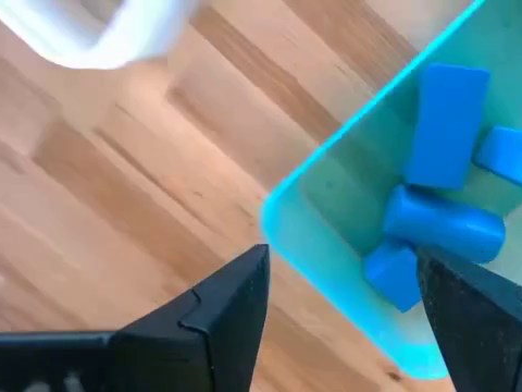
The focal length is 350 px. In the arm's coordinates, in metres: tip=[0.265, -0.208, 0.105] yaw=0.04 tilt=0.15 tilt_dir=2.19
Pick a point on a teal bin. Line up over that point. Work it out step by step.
Teal bin: at (318, 173)
Spot straight below the gripper: (344, 183)
Offset right in the picture ≈ -0.017 m
Offset up in the picture ≈ 0.006 m
Picture right, in the arm's axes = (cos(yaw), sin(yaw)) = (cos(0.04), sin(0.04)) = (0.999, 0.040)
Picture up, in the arm's axes = (-sin(yaw), cos(yaw)) = (-0.040, 0.999)
Move = offset right × picture right + offset up × picture up = -0.017 × (0.999, 0.040) + 0.006 × (-0.040, 0.999) = (-0.017, 0.005) m
Goal = tip + move = (0.265, -0.208) + (-0.017, 0.005) = (0.248, -0.203) m
Distance to move = √((-0.017)² + 0.005²) = 0.018 m
Lined up to begin with (within 0.02 m)? 0.018 < 0.02, so yes
